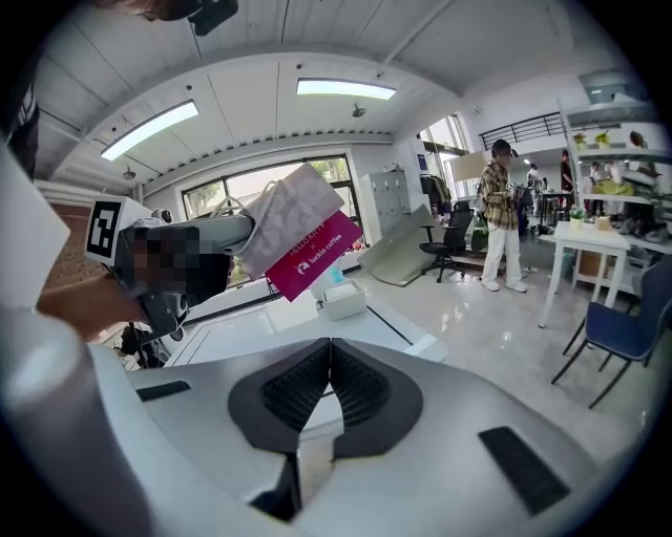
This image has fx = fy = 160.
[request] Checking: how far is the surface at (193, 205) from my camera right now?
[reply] ~8.2 feet
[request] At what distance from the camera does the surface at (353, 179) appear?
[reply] ~10.8 feet
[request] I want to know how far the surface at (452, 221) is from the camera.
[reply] ~6.8 feet
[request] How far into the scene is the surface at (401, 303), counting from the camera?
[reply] ~5.9 feet
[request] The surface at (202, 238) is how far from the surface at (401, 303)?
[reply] ~6.6 feet
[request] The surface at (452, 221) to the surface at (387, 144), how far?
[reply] ~8.3 feet
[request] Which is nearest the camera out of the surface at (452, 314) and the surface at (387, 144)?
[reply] The surface at (452, 314)
